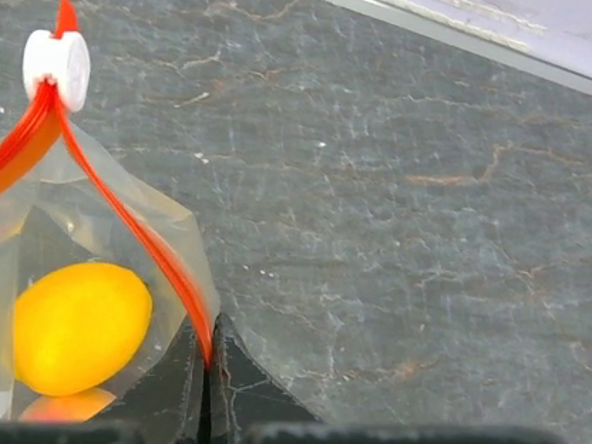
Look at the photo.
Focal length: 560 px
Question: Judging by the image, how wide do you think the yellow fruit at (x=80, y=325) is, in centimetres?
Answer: 7.4 cm

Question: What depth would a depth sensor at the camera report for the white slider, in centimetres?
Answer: 11.2 cm

